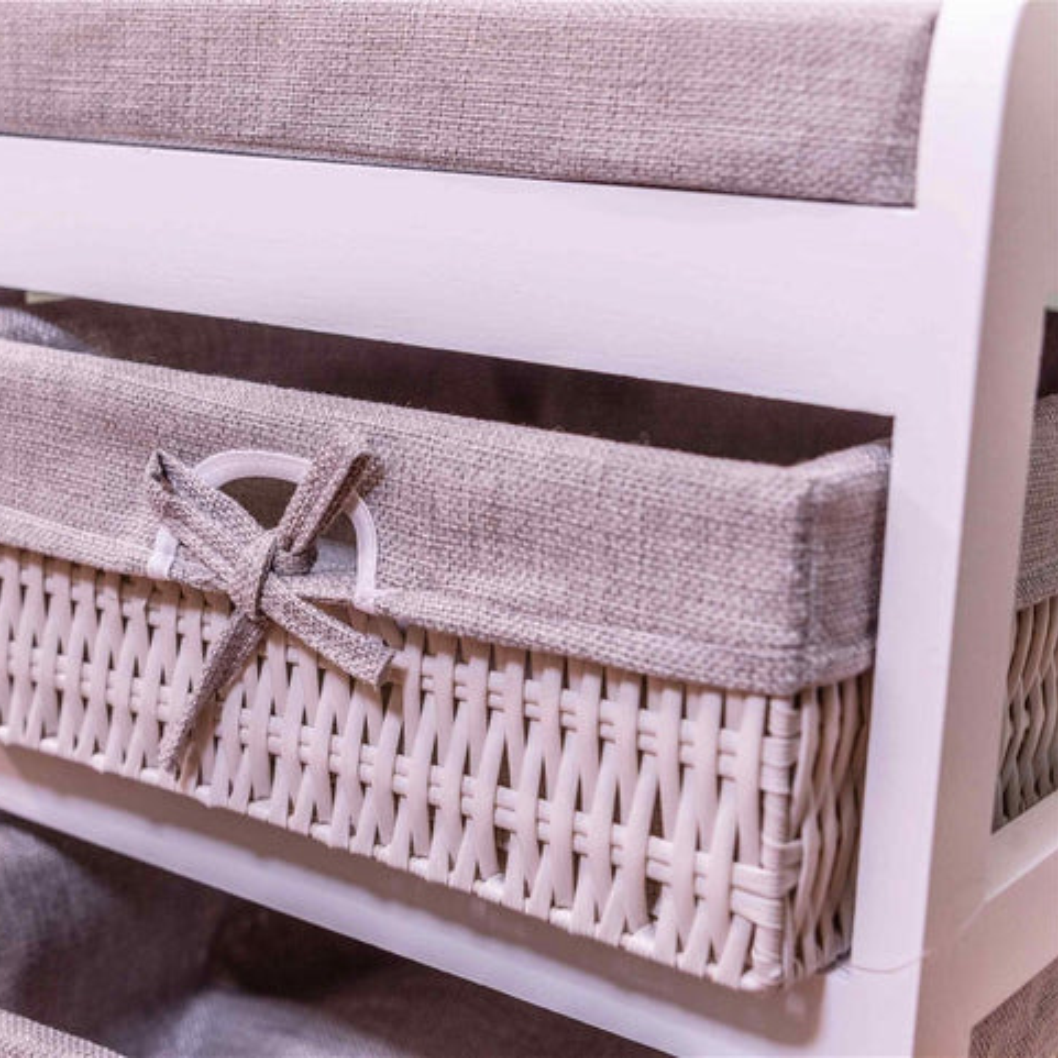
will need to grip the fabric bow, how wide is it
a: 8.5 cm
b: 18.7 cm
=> a
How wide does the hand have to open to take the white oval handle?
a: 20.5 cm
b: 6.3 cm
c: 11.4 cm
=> b
